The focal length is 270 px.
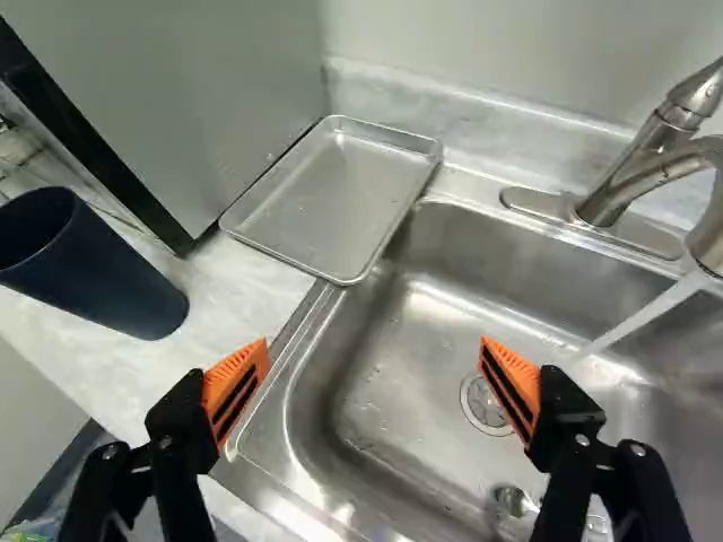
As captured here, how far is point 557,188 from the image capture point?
1.462 feet

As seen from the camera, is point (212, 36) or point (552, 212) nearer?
point (212, 36)

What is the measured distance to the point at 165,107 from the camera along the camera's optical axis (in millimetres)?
265

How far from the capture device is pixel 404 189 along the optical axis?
44.2 cm

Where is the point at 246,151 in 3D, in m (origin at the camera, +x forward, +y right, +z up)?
(0.378, -0.176, 0.183)

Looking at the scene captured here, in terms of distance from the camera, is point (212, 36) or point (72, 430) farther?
point (72, 430)

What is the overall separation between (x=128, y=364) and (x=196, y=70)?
338mm

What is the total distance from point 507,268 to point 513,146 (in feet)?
0.664

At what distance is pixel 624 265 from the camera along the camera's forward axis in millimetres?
378

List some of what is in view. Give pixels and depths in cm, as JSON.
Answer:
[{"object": "tray", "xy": [328, 198], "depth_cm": 43.7}, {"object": "tap", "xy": [644, 171], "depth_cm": 28.3}, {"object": "sink", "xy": [442, 261], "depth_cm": 52.9}, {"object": "round drain", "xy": [487, 404], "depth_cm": 47.9}, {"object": "counter", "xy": [237, 289], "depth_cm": 35.8}]

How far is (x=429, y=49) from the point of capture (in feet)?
1.347

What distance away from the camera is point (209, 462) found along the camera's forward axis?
0.389 ft

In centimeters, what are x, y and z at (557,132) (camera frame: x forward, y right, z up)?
(40.2, 28.1, 22.6)

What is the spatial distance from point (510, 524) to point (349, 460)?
0.831 ft

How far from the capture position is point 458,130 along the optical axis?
0.462 metres

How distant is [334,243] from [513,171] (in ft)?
1.105

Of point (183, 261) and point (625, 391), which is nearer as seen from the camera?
point (183, 261)

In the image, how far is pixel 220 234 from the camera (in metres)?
0.404
